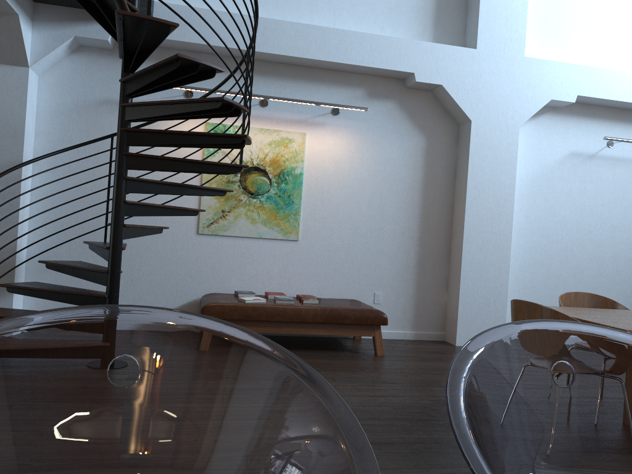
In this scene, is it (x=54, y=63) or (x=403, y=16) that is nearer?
(x=54, y=63)

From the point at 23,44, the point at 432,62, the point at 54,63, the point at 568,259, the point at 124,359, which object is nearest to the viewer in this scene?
the point at 124,359

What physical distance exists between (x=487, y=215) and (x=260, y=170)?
2613 millimetres

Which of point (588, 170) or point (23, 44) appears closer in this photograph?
point (23, 44)

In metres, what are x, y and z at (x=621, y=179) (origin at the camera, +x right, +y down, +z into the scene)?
(3.86, -0.73, 6.91)

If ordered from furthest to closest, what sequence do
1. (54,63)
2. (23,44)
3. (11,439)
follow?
1. (54,63)
2. (23,44)
3. (11,439)

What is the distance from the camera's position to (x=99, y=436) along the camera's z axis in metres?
0.65

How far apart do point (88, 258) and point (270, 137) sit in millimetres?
2289

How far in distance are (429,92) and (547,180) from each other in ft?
6.01

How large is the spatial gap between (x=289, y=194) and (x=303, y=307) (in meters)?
1.42

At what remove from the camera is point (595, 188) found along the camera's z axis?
6841mm

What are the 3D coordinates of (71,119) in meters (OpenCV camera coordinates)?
(-2.50, -1.20, 5.60)

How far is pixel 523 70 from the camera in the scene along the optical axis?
6.28m

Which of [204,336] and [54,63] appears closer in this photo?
[204,336]

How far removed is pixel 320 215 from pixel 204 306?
1.77 metres

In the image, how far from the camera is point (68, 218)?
5.60 metres

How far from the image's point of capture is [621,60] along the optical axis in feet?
22.6

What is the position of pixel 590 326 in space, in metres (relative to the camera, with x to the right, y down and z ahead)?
(0.43, 0.14, 0.86)

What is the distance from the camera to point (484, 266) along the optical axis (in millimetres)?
6222

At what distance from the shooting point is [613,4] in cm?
685

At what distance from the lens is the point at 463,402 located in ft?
2.15

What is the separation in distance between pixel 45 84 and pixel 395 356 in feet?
14.6

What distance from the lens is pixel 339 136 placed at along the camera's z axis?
6.16 meters
